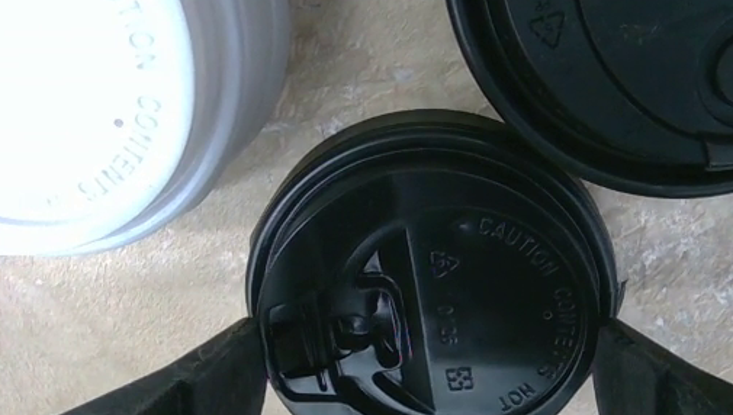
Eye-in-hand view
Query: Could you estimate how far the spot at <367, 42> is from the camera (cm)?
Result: The camera is 14.3 cm from the spot at <367, 42>.
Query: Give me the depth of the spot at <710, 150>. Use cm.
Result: It's 9.9 cm away.
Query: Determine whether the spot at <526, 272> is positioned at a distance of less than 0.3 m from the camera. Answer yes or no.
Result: Yes
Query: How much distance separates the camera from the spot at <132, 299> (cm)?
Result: 17.6 cm from the camera.
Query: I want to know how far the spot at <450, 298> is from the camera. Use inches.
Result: Maybe 5.4 in.
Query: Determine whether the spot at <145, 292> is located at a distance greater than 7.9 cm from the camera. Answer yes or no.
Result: Yes
